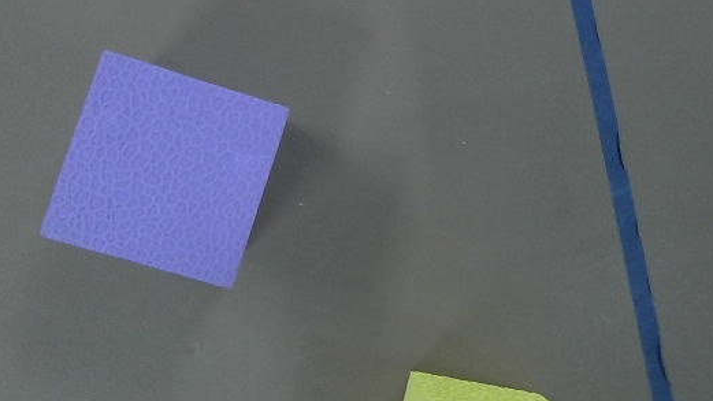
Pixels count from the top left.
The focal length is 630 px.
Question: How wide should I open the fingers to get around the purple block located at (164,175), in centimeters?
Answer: 5.9

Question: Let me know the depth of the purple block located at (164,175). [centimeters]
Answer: 19.6

